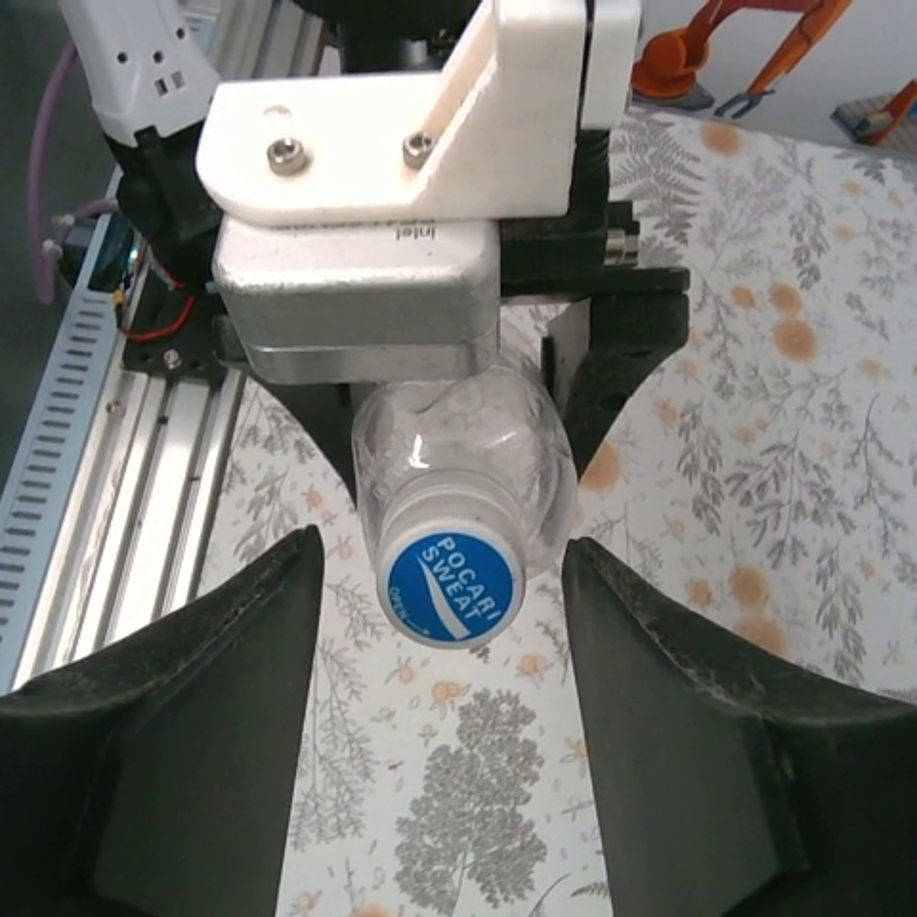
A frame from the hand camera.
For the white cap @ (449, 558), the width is 1.1 in.
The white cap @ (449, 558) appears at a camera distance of 5.7 in.
